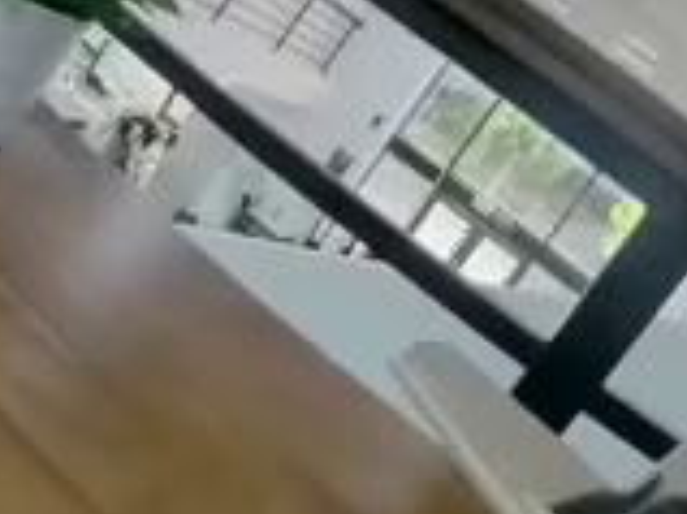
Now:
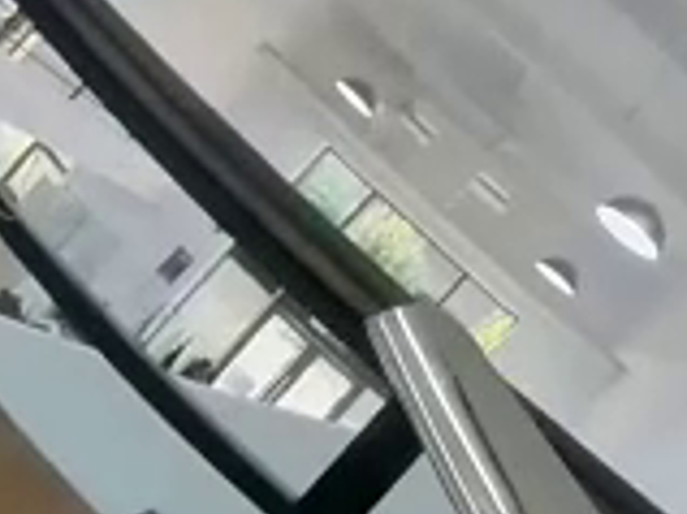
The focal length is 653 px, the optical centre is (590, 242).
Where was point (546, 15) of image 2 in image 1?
out of view
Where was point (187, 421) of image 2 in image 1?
[422, 272]
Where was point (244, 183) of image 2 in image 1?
out of view
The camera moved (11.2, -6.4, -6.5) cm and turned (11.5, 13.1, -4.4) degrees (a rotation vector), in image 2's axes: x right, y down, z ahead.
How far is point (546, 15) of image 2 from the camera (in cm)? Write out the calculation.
In image 1: out of view, so can't triangulate
Depth ≈ 496.1 cm
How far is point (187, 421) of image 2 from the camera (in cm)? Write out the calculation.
In image 1: (422, 272)
Lens distortion: too large to triangulate
Depth ≈ 56.4 cm
